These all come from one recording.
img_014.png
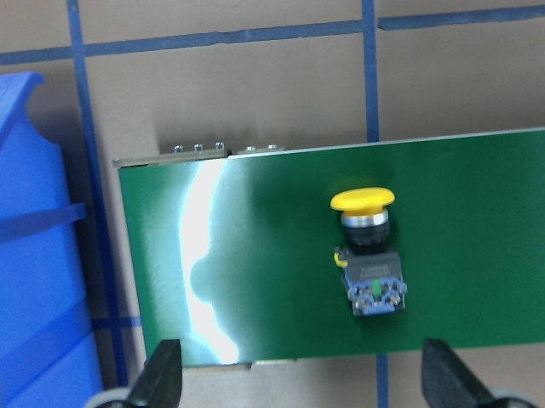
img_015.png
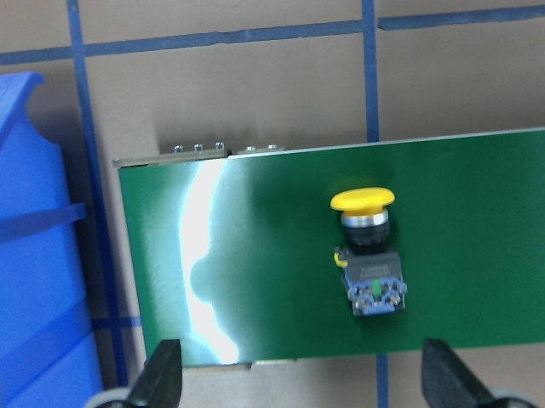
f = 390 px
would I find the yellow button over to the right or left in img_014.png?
Right.

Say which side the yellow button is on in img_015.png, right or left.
Right.

